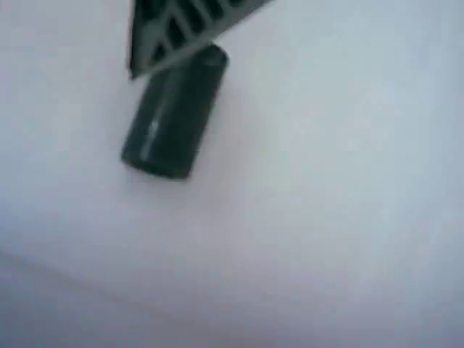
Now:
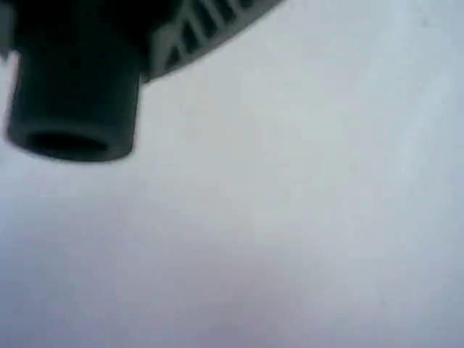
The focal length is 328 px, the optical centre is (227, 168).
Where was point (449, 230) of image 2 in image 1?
[444, 246]
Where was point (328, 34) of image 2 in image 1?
[285, 100]
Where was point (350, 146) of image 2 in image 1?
[328, 184]
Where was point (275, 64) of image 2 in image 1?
[249, 131]
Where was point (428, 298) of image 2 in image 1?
[447, 318]
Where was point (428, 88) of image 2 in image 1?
[380, 124]
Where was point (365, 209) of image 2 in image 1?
[358, 239]
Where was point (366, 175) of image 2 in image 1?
[349, 208]
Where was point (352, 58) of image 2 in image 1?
[309, 114]
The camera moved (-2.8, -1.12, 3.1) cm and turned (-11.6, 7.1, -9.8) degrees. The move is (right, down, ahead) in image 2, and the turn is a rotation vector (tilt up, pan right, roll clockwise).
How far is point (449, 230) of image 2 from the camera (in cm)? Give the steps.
In image 1: (444, 246)
Lens distortion: small
With the camera's turn undone = (444, 246) rotated by (11.6, -7.1, 9.8) degrees = (375, 204)
Parallax in x = 375 - 449 = -74 px
Pixels from centre = 375 - 227 = 148 px
Depth = (focal length × move right - pixels from centre × move ahead) / parallax = (328 × (-2.8) - 148 × 3.1) / (-74) = (-918.4 - 458.8) / (-74) = -1377.2 / (-74) = 18.6 cm
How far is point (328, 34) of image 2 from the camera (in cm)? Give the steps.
In image 1: (285, 100)
Lens distortion: small
With the camera's turn undone = (285, 100) rotated by (11.6, -7.1, 9.8) degrees = (263, 37)
Parallax in x = 263 - 328 = -65 px
Pixels from centre = 263 - 227 = 36 px
Depth = (focal length × move right - pixels from centre × move ahead) / parallax = (328 × (-2.8) - 36 × 3.1) / (-65) = (-918.4 - 111.6) / (-65) = -1030 / (-65) = 15.8 cm
